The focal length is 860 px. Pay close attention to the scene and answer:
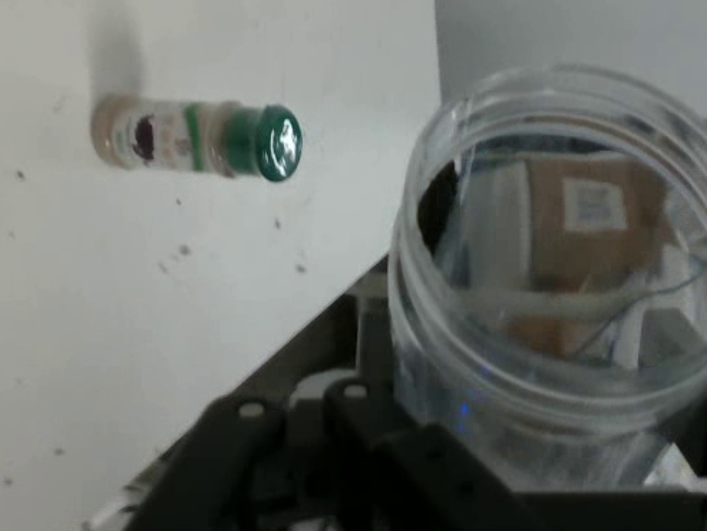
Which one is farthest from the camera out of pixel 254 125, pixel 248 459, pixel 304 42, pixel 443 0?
pixel 443 0

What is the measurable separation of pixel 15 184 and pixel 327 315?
134.8 cm

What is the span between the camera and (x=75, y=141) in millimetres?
440

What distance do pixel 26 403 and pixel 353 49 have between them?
0.38 metres

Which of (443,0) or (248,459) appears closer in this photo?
(248,459)

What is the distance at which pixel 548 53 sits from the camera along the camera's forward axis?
1.07 metres

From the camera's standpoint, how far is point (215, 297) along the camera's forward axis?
553mm

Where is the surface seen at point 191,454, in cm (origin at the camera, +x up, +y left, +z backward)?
(-2.8, 2.4, -13.0)

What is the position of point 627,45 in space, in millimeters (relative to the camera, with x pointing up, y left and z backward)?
(261, -324, -1019)

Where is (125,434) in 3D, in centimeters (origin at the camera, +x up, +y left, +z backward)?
(-9.4, 12.7, -49.2)

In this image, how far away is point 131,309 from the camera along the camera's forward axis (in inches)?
19.13

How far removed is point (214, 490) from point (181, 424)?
428 mm

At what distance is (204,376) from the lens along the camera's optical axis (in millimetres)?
550

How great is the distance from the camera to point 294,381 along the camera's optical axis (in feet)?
5.32

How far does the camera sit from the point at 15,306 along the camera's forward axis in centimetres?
41.7

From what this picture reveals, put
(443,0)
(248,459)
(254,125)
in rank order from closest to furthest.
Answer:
1. (248,459)
2. (254,125)
3. (443,0)

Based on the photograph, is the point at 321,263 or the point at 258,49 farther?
the point at 321,263

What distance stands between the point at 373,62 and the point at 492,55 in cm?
43.5

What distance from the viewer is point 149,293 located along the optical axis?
499mm

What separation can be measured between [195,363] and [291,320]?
0.360 feet

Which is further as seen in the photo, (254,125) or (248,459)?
(254,125)

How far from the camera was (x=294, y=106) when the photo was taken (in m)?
0.61

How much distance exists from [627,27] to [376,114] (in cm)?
44.2
